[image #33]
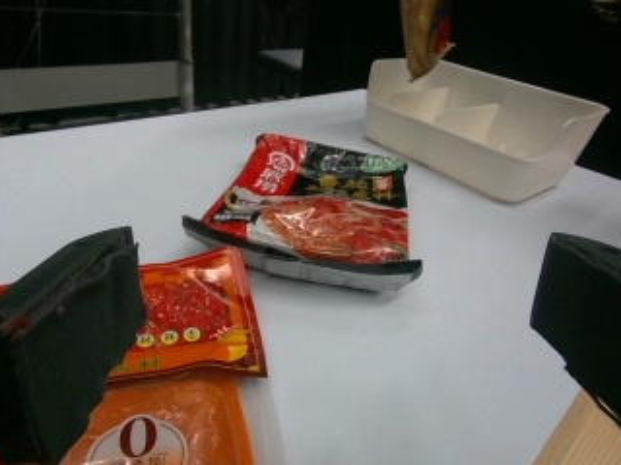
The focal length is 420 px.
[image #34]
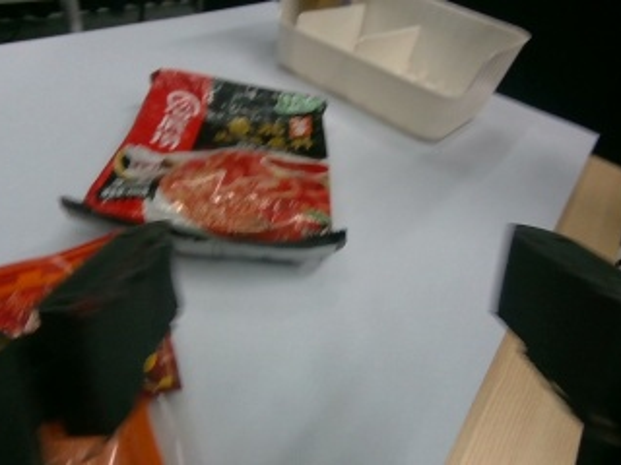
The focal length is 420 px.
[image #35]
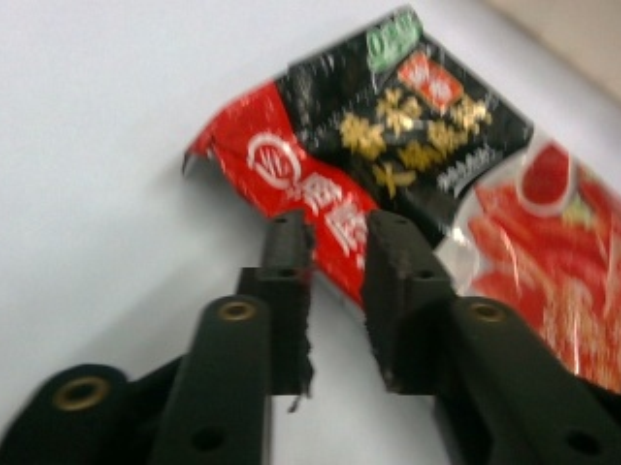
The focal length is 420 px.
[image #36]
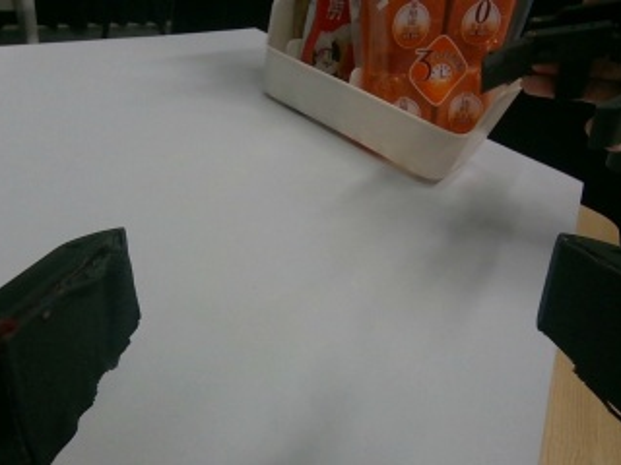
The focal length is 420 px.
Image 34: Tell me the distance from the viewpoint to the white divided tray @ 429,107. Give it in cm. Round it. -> Approximately 39 centimetres
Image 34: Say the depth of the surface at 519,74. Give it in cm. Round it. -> Approximately 67 centimetres
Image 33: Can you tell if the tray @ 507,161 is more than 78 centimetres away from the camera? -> Nope
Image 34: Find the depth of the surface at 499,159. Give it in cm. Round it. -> Approximately 41 centimetres
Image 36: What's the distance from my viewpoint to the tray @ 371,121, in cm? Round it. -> Approximately 38 centimetres
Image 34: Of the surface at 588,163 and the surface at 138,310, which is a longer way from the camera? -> The surface at 588,163
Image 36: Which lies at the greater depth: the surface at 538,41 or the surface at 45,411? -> The surface at 538,41
